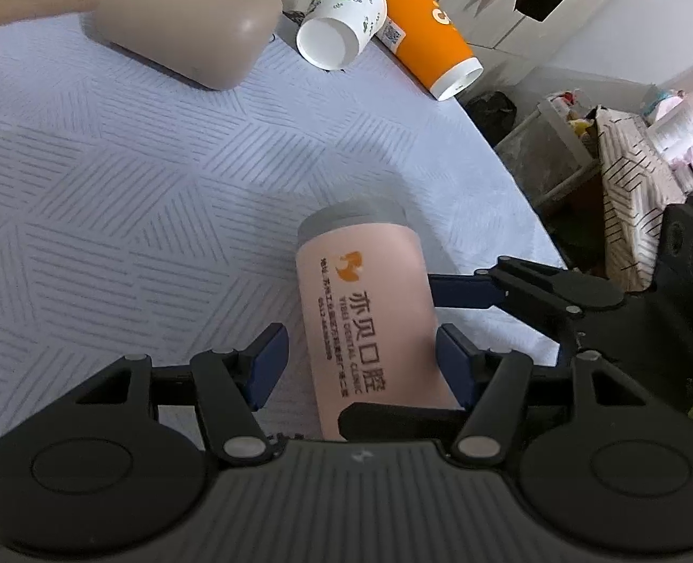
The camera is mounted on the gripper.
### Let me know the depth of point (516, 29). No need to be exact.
87 cm.

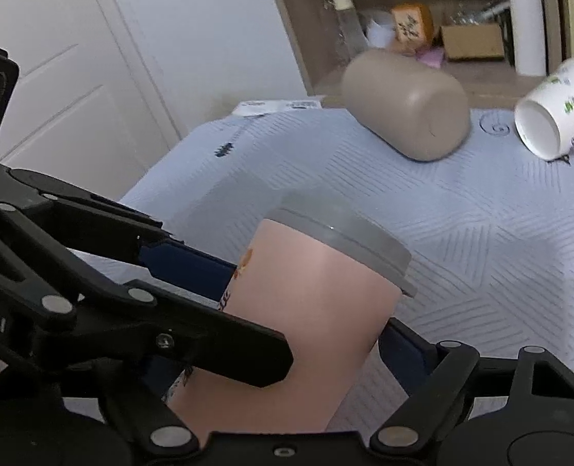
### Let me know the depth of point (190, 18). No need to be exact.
115 cm.

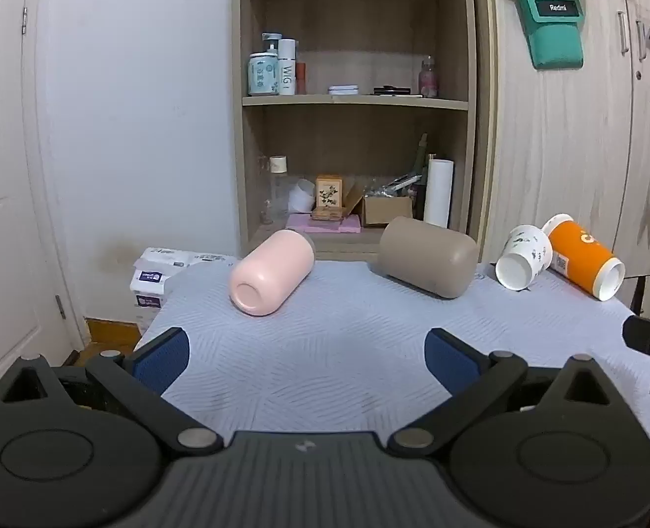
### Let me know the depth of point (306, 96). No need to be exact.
68 cm.

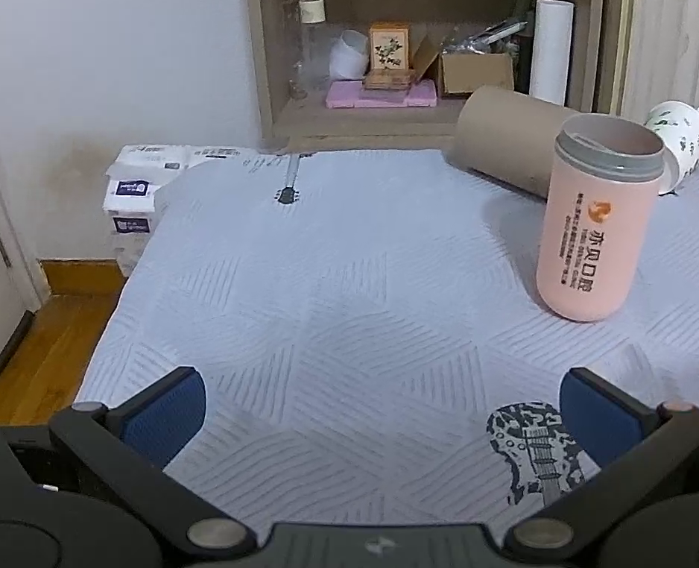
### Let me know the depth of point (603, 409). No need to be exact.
12 cm.

